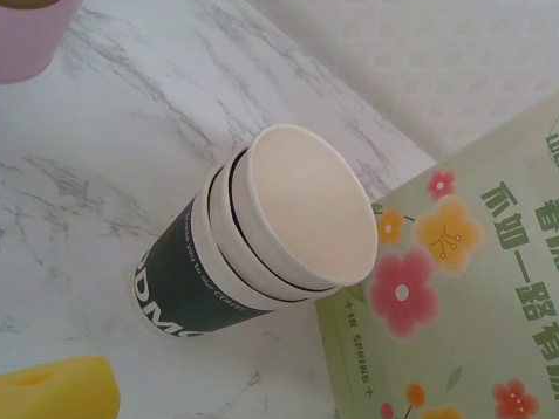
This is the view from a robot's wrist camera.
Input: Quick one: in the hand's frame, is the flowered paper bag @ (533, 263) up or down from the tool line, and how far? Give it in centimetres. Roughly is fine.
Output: 7 centimetres down
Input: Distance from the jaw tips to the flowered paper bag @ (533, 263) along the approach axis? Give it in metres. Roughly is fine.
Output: 0.17 metres
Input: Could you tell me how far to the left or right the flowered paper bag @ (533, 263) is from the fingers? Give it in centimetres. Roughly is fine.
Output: 11 centimetres to the right
